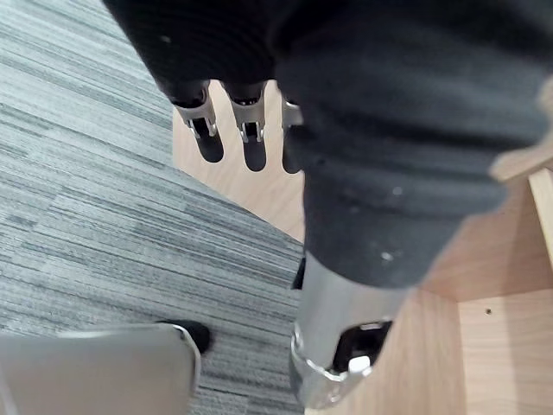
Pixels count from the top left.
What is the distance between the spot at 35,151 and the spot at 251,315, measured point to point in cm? 56.4 centimeters
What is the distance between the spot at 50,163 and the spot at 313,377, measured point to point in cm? 69.4 centimeters
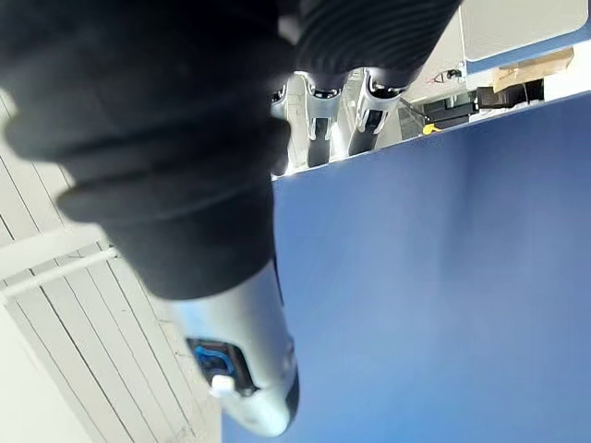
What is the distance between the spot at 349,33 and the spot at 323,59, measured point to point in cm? 1.1 centimeters
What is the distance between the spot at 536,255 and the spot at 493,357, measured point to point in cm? 5.3 centimeters
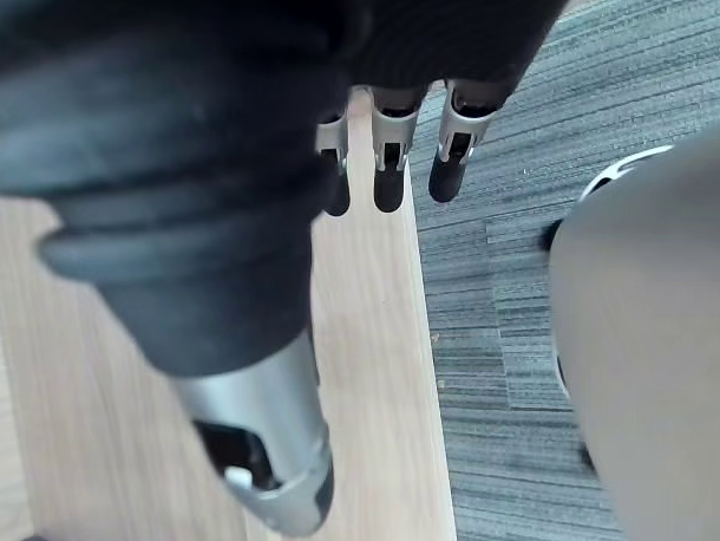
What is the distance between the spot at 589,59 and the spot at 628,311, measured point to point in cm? 53.2 centimeters
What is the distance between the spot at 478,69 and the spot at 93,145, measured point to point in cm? 7.0 centimeters
